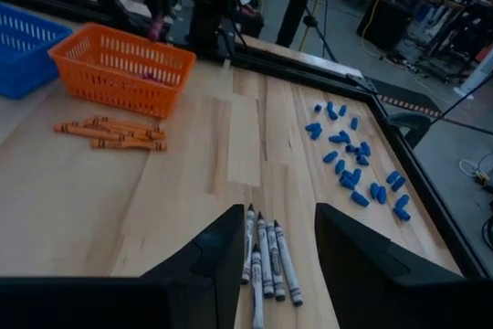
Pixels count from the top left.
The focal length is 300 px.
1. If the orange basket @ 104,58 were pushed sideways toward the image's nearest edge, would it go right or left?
left
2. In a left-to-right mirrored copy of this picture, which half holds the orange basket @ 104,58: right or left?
right
